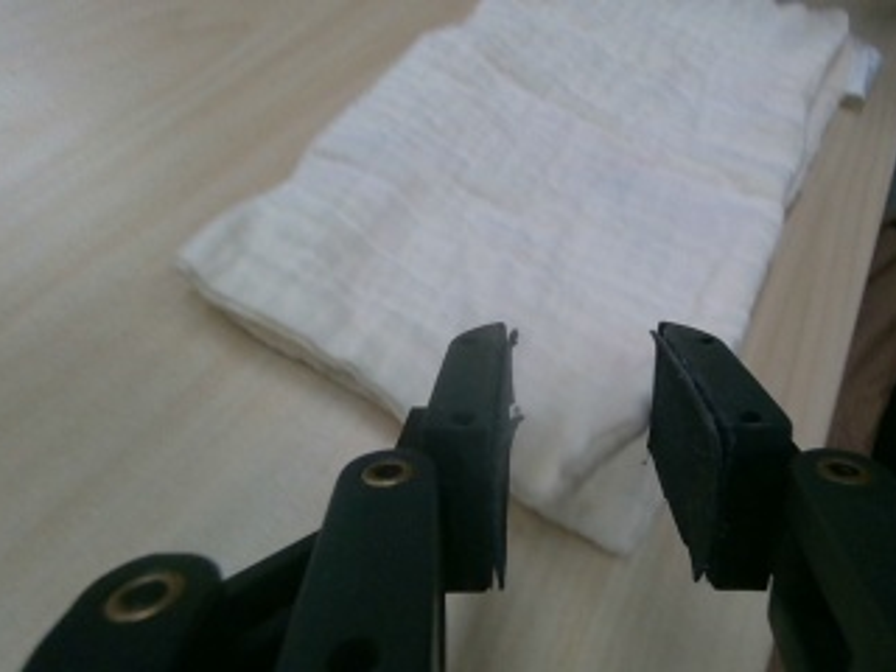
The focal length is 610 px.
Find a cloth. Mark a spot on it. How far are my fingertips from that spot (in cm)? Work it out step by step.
Where the fingertips would meet: pixel (579, 371), depth ≈ 11.2 cm
Cloth: pixel (533, 180), depth ≈ 20.0 cm
Ahead = object depth - fingertip depth = 20.0 - 11.2 = 8.8 cm
Right of the fingertips ≈ -0.7 cm
Down from the fingertips ≈ -5.8 cm
Total distance = sqrt(ahead^2 + right^2 + down^2) = sqrt(8.8^2 + (-0.7)^2 + (-5.8)^2) = 10.6 cm
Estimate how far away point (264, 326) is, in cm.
15.2
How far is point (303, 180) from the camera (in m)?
0.178
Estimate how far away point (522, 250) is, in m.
0.184
